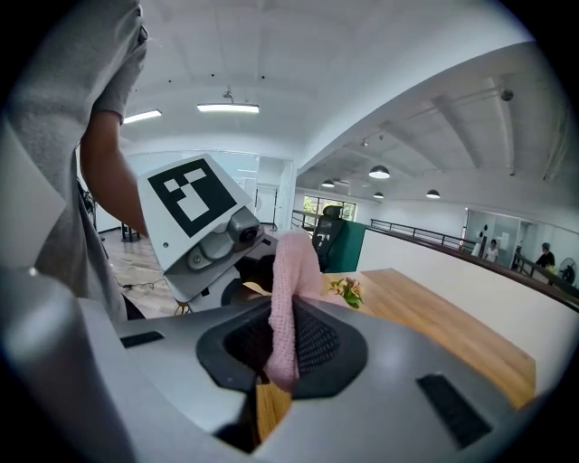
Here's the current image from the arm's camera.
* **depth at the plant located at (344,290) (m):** 0.348
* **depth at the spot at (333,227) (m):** 1.593
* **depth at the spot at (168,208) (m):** 0.072
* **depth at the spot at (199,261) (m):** 0.094
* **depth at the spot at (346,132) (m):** 1.526
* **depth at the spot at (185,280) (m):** 0.088
